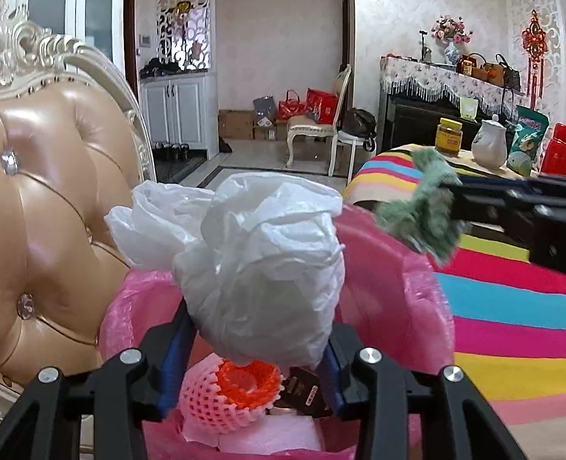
Seen from the camera, the surface at <444, 169> lies at a depth of 15.1 cm.
Along the camera's viewing axis, the surface at <290, 315> is 7.7 cm out.
The camera depth at the surface at <70, 324> is 22.0 cm.
